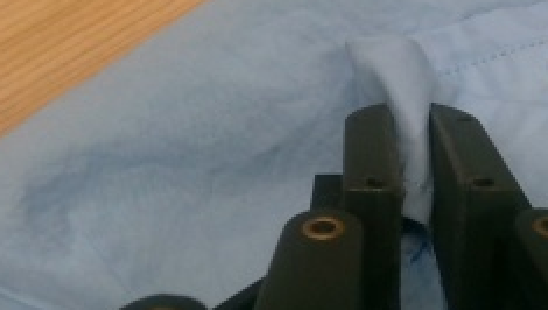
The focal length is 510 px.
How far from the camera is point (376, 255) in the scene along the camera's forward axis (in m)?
0.075

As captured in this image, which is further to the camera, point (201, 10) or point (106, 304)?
point (201, 10)

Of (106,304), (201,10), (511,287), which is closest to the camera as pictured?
(511,287)

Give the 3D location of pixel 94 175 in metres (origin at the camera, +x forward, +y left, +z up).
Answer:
(0.102, 0.033, -0.004)

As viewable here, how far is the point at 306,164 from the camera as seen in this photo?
0.101m

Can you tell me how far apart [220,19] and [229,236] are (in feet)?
0.148

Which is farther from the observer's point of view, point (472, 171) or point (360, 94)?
point (360, 94)

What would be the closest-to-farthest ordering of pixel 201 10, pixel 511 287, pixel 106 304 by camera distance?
pixel 511 287 → pixel 106 304 → pixel 201 10

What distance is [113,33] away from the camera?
14.7cm

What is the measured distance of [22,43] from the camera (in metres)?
0.150

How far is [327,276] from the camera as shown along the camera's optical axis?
0.204ft

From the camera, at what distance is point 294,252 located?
67mm

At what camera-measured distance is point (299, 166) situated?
0.333 feet

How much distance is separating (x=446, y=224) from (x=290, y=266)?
0.097ft

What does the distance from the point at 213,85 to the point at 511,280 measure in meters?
0.064

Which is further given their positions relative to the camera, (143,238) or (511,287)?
(143,238)

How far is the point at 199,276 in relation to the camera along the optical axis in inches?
3.86

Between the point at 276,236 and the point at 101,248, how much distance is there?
0.032 metres

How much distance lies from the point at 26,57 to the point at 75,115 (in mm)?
50

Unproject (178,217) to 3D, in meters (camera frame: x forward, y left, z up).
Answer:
(0.101, 0.018, -0.012)

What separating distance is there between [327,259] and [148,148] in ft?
0.163

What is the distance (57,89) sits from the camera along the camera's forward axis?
143mm

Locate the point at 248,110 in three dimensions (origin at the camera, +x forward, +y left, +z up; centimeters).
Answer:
(10.1, 0.5, 0.9)
